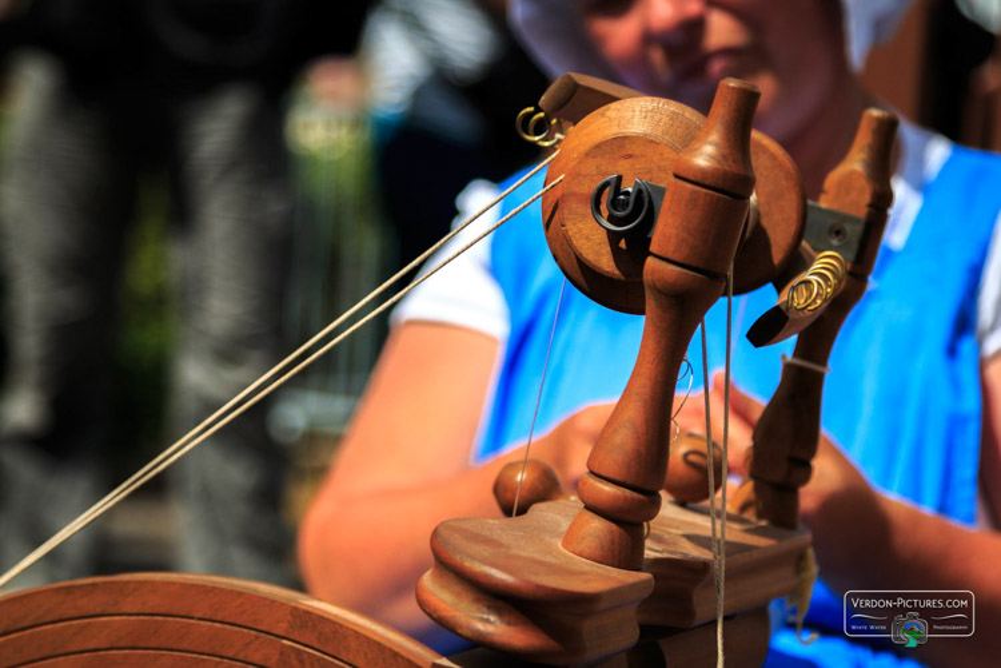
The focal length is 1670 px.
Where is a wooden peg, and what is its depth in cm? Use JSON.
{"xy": [666, 327], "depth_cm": 71.1}
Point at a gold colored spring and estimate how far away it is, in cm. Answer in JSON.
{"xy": [818, 282], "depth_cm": 77.0}
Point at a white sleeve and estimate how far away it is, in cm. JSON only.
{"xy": [462, 275], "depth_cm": 124.5}
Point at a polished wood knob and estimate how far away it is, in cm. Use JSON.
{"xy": [529, 482], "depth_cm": 80.4}
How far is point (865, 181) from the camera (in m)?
0.858
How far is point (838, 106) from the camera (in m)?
1.197
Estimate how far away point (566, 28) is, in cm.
127.2
